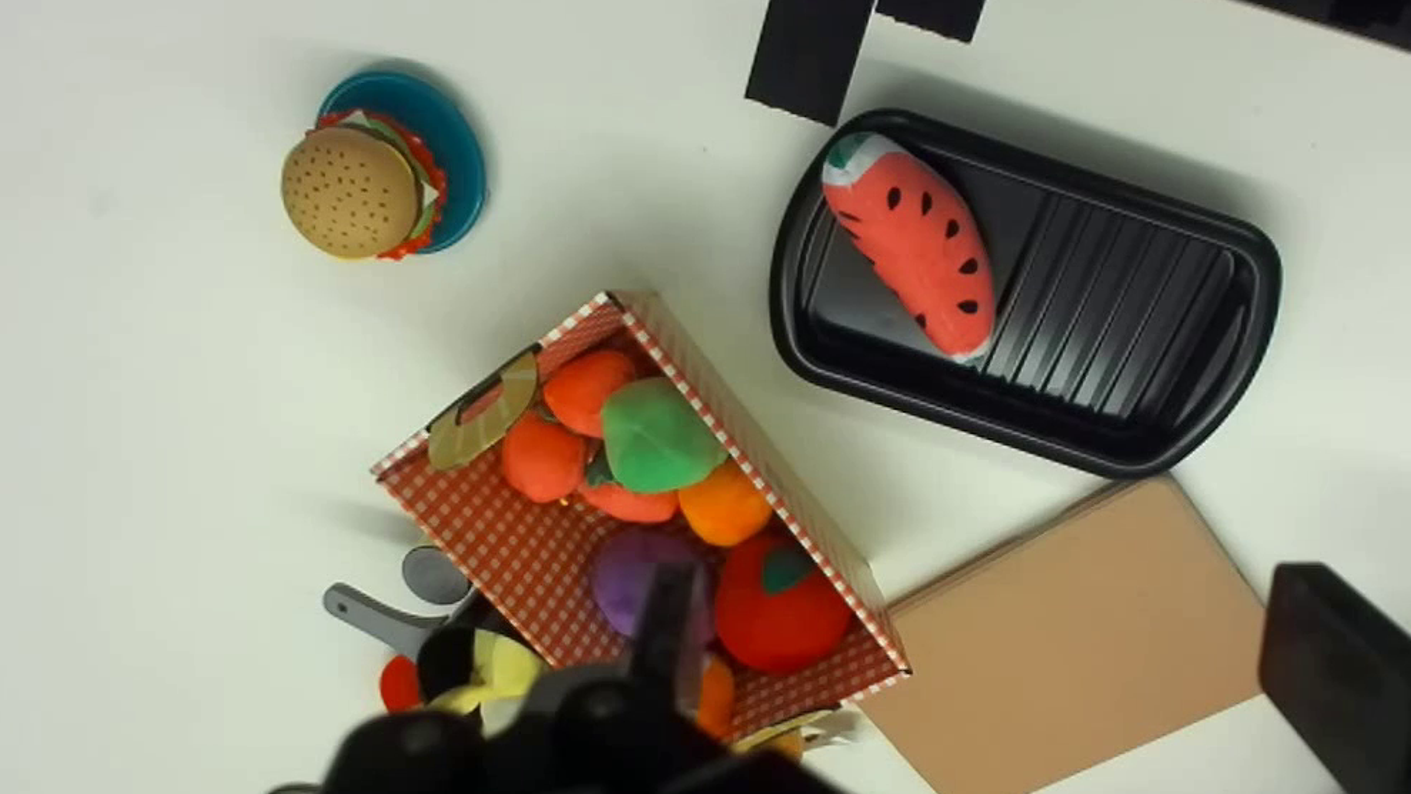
### Hey, how wide's the watermelon slice at (895, 204)?
I'd say 0.055 m.

### Estimate the distance from the camera to the watermelon slice at (895, 204).
0.493 m from the camera.

### Estimate the distance from the camera to the black tray.
It's roughly 0.550 m from the lens.

### Estimate the true distance between the toy burger at (381, 186) and the watermelon slice at (895, 204).
Roughly 0.258 m.

